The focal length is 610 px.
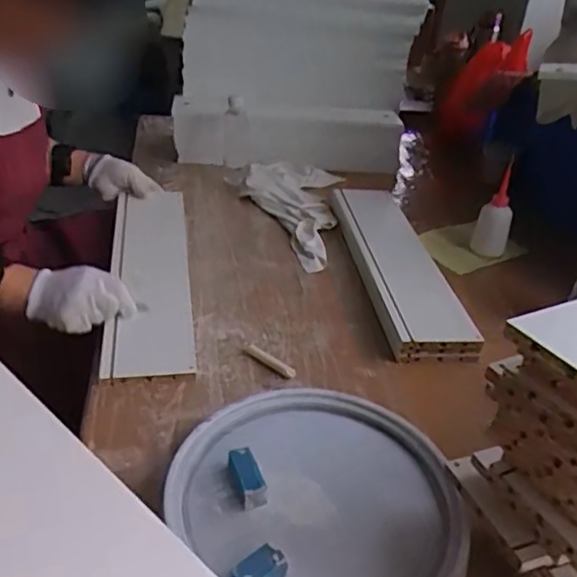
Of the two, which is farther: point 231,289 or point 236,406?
point 231,289

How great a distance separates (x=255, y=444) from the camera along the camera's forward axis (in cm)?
67.4

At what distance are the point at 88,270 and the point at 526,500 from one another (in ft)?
1.996

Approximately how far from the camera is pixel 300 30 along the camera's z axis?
48.74 inches

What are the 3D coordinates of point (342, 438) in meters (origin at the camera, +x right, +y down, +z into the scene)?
(0.061, 0.169, 0.689)

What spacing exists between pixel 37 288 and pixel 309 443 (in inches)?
16.57

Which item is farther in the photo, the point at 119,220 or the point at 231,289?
the point at 119,220

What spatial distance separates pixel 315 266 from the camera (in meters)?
1.063

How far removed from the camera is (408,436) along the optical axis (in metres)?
0.674

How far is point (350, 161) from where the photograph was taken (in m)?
1.445

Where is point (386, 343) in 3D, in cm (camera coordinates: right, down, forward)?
(14.6, 8.2, 91.4)

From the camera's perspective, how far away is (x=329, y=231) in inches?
46.01

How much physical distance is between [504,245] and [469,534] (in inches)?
27.34

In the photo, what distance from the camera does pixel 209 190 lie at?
131.0cm

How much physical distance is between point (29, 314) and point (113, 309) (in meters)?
0.112

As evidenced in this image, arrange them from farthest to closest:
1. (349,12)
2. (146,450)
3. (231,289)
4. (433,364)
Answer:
(349,12)
(231,289)
(433,364)
(146,450)

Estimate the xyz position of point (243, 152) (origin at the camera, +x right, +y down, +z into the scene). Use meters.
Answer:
(-0.099, -0.301, 1.356)

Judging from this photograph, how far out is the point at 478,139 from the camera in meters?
1.460

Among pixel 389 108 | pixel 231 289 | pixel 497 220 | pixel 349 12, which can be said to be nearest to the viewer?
pixel 231 289

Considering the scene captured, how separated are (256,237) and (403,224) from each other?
278 mm

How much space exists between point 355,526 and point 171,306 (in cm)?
60.8

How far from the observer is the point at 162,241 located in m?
1.126
